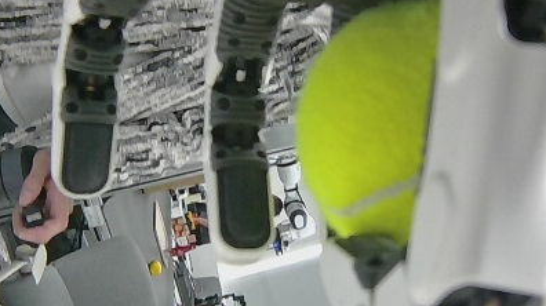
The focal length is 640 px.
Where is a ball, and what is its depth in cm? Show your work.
Location: (366, 99)
Edges: (347, 236), (376, 7)
Size in pixels = √((376 - 347)² + (236 - 7)²) = 231 px
True size ≈ 3.7 cm
Distance = focal length × true size / size in pixels = 640 × 3.7 / 231 = 10.3 cm
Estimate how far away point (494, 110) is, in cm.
6.8
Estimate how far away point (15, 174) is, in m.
0.821
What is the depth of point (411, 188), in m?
0.095
